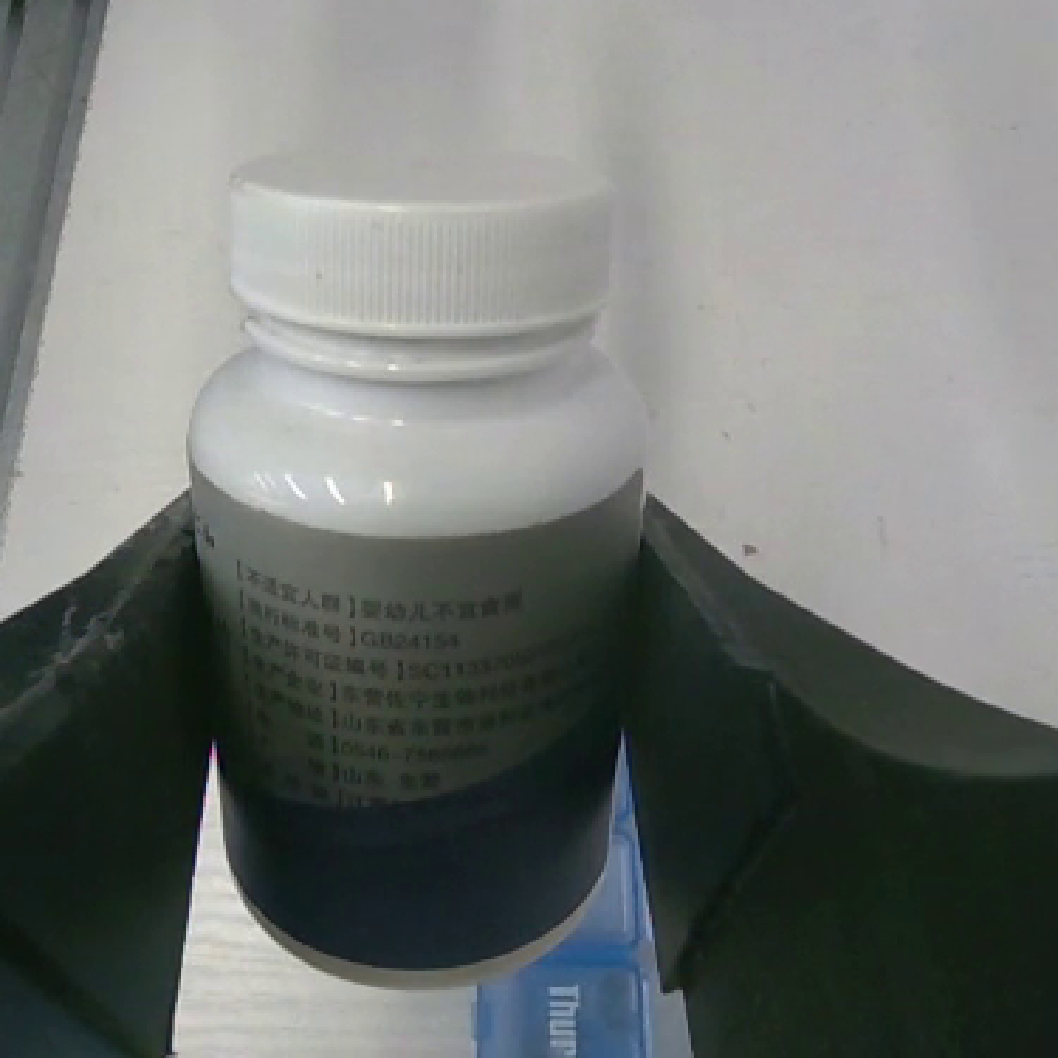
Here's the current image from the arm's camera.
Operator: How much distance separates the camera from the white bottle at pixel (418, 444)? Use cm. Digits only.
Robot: 10.2
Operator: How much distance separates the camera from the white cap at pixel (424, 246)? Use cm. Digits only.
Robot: 9.7
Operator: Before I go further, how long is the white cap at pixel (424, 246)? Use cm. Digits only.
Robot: 3.7
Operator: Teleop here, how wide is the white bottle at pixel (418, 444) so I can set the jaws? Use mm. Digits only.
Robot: 45
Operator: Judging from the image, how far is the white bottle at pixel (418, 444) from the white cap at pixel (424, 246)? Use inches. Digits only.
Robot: 0.7
